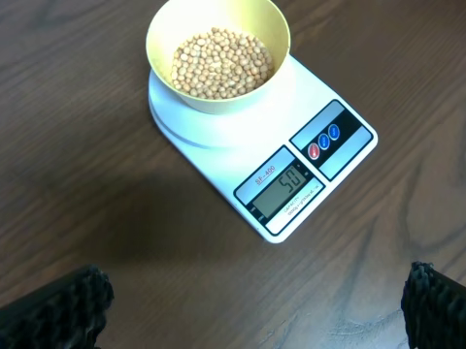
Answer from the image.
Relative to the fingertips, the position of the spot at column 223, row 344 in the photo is lower.
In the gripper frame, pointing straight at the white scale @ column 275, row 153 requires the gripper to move down.
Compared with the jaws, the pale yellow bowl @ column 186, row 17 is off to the left.
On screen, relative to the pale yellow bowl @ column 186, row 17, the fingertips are lower.
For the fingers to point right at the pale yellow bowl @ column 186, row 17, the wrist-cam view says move up.
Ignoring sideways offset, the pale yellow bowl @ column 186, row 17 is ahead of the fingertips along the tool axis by 0.251 meters.
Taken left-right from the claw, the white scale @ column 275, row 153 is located 0.015 meters to the right.
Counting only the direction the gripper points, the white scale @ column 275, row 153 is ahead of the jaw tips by 0.201 meters.
